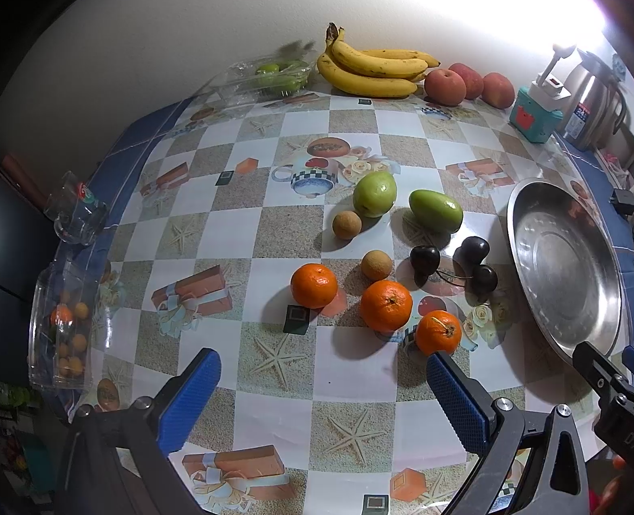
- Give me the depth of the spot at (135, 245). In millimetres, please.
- 267 millimetres
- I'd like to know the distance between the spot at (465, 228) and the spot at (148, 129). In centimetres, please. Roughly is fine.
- 65 centimetres
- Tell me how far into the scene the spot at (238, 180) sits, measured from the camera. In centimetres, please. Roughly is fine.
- 28 centimetres
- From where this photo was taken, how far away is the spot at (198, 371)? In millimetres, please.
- 84 millimetres
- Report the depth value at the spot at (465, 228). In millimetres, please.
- 224 millimetres
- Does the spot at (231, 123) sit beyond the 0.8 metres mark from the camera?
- no
